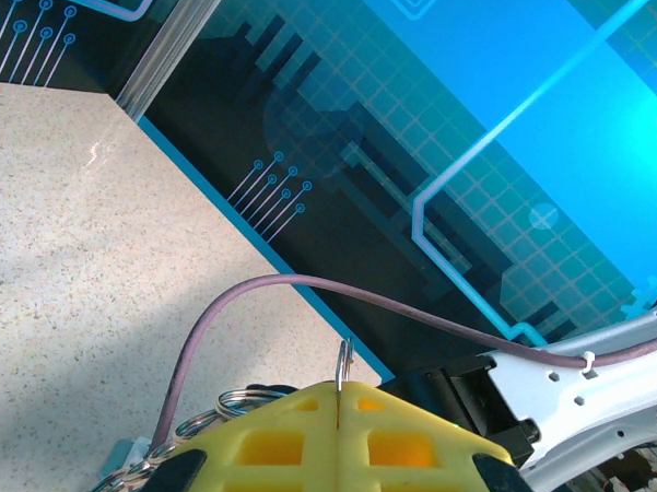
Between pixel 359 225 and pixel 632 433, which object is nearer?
pixel 632 433

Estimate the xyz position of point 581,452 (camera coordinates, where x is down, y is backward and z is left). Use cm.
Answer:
(18.8, -38.0, -23.1)

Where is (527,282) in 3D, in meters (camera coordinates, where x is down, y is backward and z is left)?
(0.061, -0.702, -0.331)

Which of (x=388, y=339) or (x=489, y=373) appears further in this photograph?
(x=388, y=339)

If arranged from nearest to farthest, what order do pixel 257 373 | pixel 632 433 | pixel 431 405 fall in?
pixel 431 405 → pixel 632 433 → pixel 257 373

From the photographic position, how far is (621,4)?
1.885ft

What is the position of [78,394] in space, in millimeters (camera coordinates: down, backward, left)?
(128, -365, 217)

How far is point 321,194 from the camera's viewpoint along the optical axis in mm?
761

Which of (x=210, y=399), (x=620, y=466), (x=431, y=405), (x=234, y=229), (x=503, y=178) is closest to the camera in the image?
(x=431, y=405)

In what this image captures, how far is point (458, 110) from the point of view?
66.4 cm

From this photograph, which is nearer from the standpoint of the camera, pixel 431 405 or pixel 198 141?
pixel 431 405

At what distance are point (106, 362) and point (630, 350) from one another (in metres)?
0.429

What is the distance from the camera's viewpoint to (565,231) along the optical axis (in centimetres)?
66.5

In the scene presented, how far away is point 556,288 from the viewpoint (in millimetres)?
691

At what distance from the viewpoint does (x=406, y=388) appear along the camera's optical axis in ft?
0.876

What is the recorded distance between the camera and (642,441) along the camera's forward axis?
13.74 inches

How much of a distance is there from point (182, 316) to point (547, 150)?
575 mm

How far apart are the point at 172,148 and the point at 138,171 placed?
167mm

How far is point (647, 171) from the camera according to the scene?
2.018ft

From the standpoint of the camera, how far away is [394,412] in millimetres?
75

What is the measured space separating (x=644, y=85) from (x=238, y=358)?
669 millimetres

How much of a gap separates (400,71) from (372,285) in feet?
1.200

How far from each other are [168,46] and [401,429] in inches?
32.26
